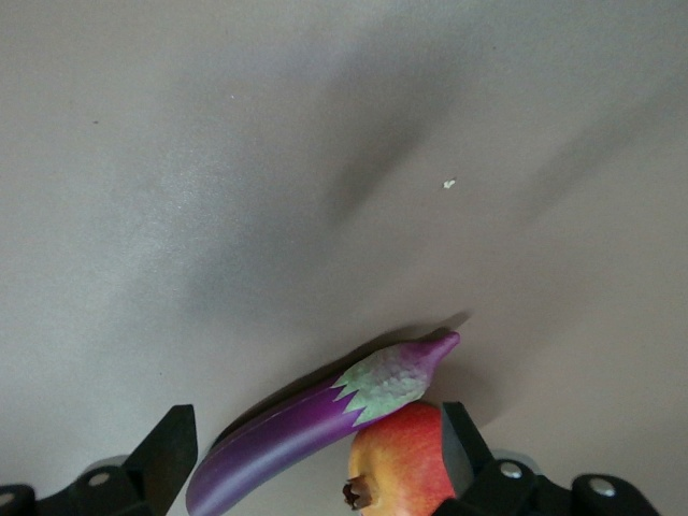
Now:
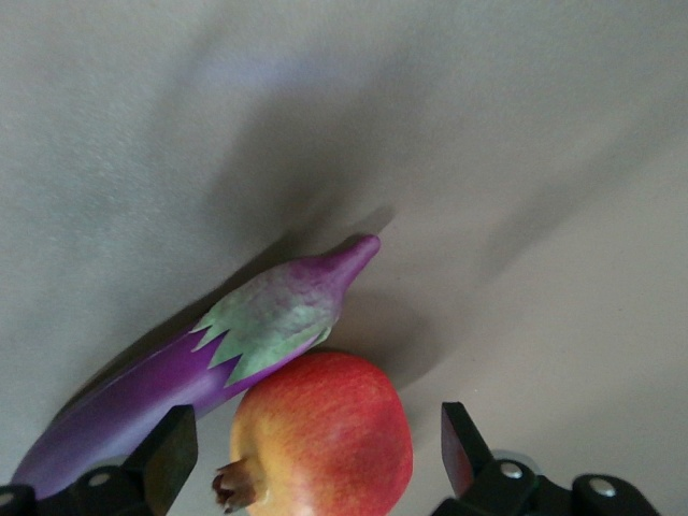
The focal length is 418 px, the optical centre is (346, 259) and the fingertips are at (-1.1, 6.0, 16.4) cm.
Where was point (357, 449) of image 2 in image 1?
[440, 476]
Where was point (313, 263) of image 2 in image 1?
[414, 348]
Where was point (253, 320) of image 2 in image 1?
[375, 385]
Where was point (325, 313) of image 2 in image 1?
[421, 383]
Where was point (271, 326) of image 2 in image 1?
[387, 390]
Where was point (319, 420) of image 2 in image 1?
[415, 454]
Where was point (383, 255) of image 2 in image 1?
[461, 342]
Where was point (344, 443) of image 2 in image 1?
[432, 471]
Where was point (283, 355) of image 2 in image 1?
[393, 408]
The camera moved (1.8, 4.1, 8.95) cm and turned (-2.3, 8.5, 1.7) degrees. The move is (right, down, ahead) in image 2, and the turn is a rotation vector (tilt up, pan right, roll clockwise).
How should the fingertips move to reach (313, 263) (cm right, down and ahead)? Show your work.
Same point in image 1: (414, 348)
Lens distortion: small
Corrected for the turn = (414, 348) rotated by (2.3, -8.5, -1.7) degrees = (353, 328)
Shift in y = 328 - 263 = 65 px
Pixels from centre = 328 - 259 = 69 px
Depth = (focal length * move down - pixels from centre * move ahead) / shift = (418 * 4.1 - 69 * 8.95) / 65 = (1713.8 - 617.55) / 65 = 1096.25 / 65 = 16.9 cm
Right of the camera = (x - centre x) * depth / focal length = (313 - 346) * 16.9 / 418 = -1.3 cm
Down from the camera = (y - centre y) * depth / focal length = (263 - 259) * 16.9 / 418 = 0.2 cm
Offset = (right, down, depth) - fingertips = (-1.3, 0.2, 16.9) - (-1.1, 6.0, 16.4) = (-0.2, -5.8, 0.5) cm
Between the fingers? no
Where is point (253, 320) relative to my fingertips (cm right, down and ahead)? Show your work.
Same point in image 1: (375, 385)
Lens distortion: small
Corrected for the turn = (375, 385) rotated by (2.3, -8.5, -1.7) degrees = (316, 367)
Shift in x = 316 - 253 = 63 px
Pixels from centre = 316 - 346 = -30 px
Depth = (focal length * move right - pixels from centre * move ahead) / shift = (418 * 1.8 - (-30) * 8.95) / 63 = (752.4 - (-268.5)) / 63 = 1020.9 / 63 = 16.2 cm
Right of the camera = (x - centre x) * depth / focal length = (253 - 346) * 16.2 / 418 = -3.6 cm
Down from the camera = (y - centre y) * depth / focal length = (320 - 259) * 16.2 / 418 = 2.4 cm
Offset = (right, down, depth) - fingertips = (-3.6, 2.4, 16.2) - (-1.1, 6.0, 16.4) = (-2.5, -3.6, -0.2) cm
Between the fingers? no
